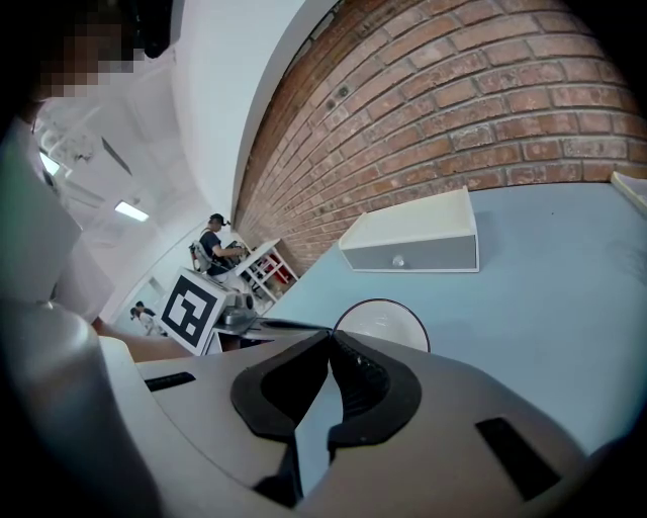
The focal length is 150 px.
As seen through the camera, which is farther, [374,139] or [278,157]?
[278,157]

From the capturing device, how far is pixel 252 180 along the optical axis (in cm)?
115.5

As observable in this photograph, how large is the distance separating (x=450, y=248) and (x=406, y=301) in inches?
3.90

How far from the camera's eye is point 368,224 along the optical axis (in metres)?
0.329

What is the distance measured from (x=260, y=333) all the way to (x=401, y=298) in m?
0.200

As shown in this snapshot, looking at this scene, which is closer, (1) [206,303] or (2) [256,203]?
(1) [206,303]

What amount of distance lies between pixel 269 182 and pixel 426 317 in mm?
1176

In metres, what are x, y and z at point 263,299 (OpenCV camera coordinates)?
(-1.155, 0.719, 2.464)

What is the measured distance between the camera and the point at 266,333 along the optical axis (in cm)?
13.4

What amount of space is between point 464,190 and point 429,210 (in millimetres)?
78

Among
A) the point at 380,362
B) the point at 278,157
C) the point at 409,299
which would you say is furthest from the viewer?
the point at 278,157

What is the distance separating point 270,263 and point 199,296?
5.222 ft

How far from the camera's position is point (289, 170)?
779 millimetres

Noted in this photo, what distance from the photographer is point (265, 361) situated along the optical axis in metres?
0.059

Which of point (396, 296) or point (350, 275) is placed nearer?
point (396, 296)

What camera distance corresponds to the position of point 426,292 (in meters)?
0.204

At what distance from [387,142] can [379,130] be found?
0.045m

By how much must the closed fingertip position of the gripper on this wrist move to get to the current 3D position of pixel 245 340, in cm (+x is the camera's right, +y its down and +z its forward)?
(-7.4, 2.5, 1.8)

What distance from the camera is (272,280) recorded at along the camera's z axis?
8.381ft

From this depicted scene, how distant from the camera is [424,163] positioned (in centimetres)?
36.9

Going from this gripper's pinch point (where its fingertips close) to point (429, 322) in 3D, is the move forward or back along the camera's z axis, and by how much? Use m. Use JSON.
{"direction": "forward", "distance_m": 0.062}

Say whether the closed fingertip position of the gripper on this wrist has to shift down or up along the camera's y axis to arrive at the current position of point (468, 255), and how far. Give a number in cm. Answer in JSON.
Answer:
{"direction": "up", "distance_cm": 5.7}

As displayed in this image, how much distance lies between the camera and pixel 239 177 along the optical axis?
1.086m

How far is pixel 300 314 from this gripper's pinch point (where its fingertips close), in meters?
0.250

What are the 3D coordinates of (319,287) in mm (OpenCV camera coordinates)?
(-27, 75, 380)

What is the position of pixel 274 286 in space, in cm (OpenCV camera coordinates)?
(-96.2, 49.2, 251.9)

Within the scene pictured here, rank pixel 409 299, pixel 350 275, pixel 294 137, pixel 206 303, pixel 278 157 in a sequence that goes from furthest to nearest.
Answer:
pixel 278 157, pixel 294 137, pixel 350 275, pixel 409 299, pixel 206 303
